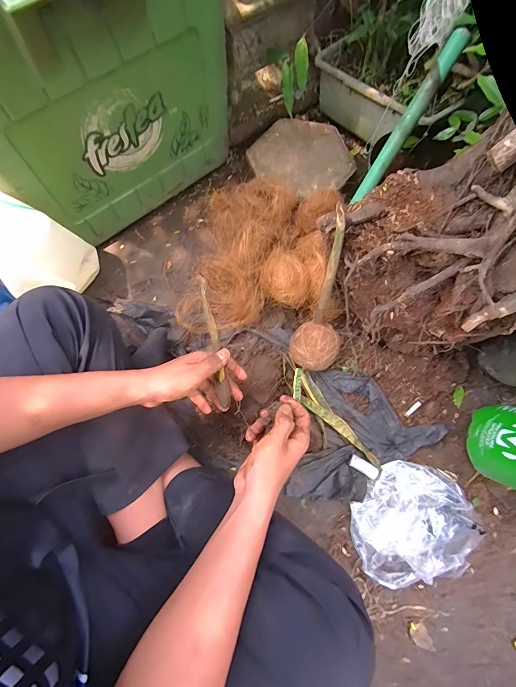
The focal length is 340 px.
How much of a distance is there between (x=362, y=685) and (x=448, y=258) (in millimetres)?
479

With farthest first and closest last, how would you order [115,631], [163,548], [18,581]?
[163,548]
[115,631]
[18,581]

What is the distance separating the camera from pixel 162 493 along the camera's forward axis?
0.486m

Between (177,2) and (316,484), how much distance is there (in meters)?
0.738

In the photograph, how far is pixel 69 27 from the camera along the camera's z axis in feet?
1.307

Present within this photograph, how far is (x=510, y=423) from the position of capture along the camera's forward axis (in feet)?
1.697

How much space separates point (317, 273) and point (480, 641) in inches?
26.11

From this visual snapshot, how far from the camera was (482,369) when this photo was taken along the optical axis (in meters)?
0.640

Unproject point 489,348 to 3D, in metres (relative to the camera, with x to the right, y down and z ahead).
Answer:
(0.402, 0.010, 0.593)

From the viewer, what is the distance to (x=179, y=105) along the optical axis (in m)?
0.570

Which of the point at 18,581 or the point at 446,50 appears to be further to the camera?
the point at 446,50

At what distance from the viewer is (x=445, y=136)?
0.579 meters

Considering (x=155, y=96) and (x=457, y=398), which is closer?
(x=155, y=96)

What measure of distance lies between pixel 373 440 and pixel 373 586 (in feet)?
0.763

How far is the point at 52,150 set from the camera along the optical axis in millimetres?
485

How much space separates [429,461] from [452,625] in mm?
257

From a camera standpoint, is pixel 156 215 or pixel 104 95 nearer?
pixel 104 95

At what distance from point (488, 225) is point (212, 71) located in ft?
1.632

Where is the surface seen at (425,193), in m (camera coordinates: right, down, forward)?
(0.209, -0.188, 0.427)

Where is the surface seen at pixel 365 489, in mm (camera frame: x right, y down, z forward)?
(174, 237, 556)

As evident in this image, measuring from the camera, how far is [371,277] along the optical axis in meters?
0.524

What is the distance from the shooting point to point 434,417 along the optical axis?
61.8cm

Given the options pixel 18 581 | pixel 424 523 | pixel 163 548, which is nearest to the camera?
pixel 18 581
